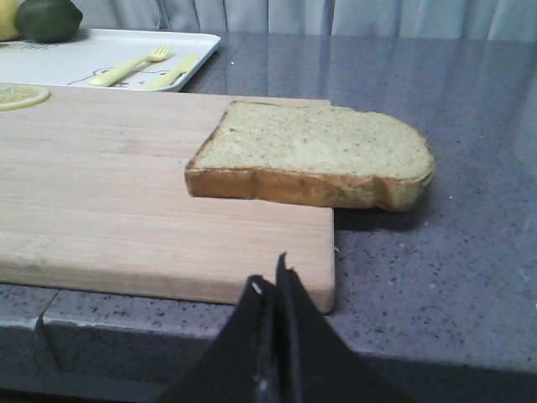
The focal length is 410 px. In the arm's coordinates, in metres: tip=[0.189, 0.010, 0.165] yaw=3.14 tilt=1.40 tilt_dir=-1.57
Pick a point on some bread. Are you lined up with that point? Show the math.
Bread: at (310, 160)
Going straight down, the gripper lands: below the image
Gap right in the image ≈ 0.022 m
Gap up in the image ≈ 0.137 m
Image right, in the arm's axes = (cos(yaw), sin(yaw)) = (cos(3.14), sin(3.14)) = (-1.000, 0.002)
Image up, in the arm's axes = (-sin(yaw), cos(yaw)) = (-0.002, -1.000)
Move = gap right × image right + gap up × image up = 0.022 × (-1.000, 0.002) + 0.137 × (-0.002, -1.000) = (-0.022, -0.137) m
New position = tip + move = (0.189, 0.010) + (-0.022, -0.137) = (0.167, -0.127) m
Length of the move = √((-0.022)² + (-0.137)²) = 0.139 m
Lined up (within 0.02 m)? 0.139 ≥ 0.02, so no
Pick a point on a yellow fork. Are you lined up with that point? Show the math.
Yellow fork: at (130, 68)
Going straight down, the gripper lands: below the image
Gap right in the image ≈ -0.162 m
Gap up in the image ≈ 0.400 m
Image right, in the arm's axes = (cos(yaw), sin(yaw)) = (cos(3.14), sin(3.14)) = (-1.000, 0.002)
Image up, in the arm's axes = (-sin(yaw), cos(yaw)) = (-0.002, -1.000)
Move = gap right × image right + gap up × image up = -0.162 × (-1.000, 0.002) + 0.400 × (-0.002, -1.000) = (0.161, -0.400) m
New position = tip + move = (0.189, 0.010) + (0.161, -0.400) = (0.350, -0.390) m
Length of the move = √(0.161² + (-0.400)²) = 0.431 m
Lined up (within 0.02 m)? 0.431 ≥ 0.02, so no
